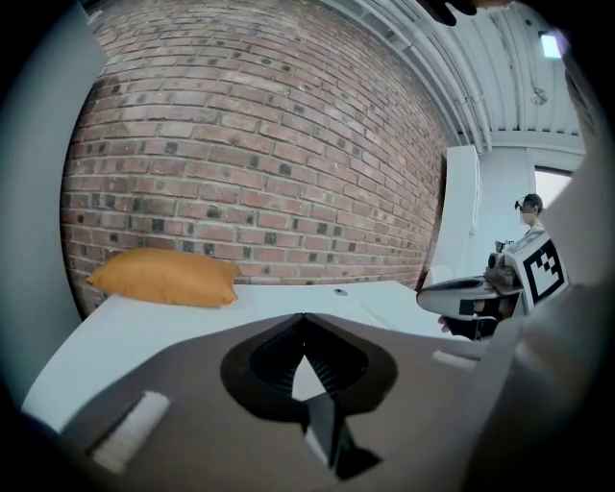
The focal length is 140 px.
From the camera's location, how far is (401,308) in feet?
1.630

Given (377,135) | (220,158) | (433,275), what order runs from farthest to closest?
(433,275) > (377,135) > (220,158)

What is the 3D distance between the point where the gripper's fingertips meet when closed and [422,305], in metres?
0.166

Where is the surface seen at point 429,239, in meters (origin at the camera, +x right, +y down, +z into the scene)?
(1.097, -0.038, 1.056)

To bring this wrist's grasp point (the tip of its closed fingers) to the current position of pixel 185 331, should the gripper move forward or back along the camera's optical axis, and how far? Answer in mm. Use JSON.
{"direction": "forward", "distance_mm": 112}

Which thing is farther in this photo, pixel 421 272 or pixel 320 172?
pixel 421 272

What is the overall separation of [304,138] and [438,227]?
1.493m

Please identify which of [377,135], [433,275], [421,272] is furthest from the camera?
[421,272]

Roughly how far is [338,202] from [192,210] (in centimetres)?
51.5

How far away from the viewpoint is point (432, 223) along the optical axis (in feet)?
3.391

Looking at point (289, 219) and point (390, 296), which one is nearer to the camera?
point (289, 219)

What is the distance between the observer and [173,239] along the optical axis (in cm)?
35.2

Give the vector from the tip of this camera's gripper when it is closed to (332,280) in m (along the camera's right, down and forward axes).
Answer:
(0.115, 0.112, 0.537)

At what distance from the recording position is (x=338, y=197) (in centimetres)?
55.9

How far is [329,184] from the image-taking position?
1.728 ft

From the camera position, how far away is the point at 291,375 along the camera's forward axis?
7.6cm

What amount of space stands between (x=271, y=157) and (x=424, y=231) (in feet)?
3.982

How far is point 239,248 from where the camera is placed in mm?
448

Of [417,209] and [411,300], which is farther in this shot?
[417,209]

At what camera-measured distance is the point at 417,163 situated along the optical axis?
0.765m

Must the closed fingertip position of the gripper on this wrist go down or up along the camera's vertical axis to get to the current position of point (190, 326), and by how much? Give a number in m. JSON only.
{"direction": "down", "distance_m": 0.123}

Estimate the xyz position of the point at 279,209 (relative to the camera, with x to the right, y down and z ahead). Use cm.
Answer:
(-8.7, -11.4, 47.2)

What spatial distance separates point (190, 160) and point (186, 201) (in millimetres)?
120

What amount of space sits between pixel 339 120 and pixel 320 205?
1.221 feet

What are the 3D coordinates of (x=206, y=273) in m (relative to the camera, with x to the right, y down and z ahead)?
(-0.219, 0.065, 0.282)

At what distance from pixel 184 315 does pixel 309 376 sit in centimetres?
30.0

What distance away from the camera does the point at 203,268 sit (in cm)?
29.0
